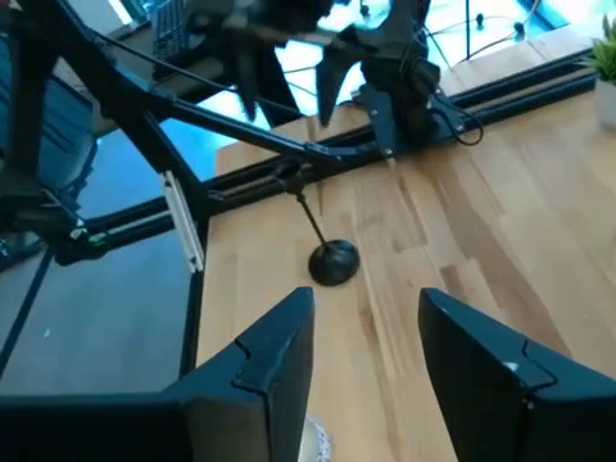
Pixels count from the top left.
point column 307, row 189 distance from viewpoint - 66.5 centimeters
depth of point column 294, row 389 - 7.8 centimeters
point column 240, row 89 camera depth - 37.2 centimeters
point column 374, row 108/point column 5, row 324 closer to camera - point column 374, row 108
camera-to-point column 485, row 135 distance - 60.2 centimeters
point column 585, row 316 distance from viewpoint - 39.3 centimeters
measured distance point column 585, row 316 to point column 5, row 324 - 249.1 centimeters
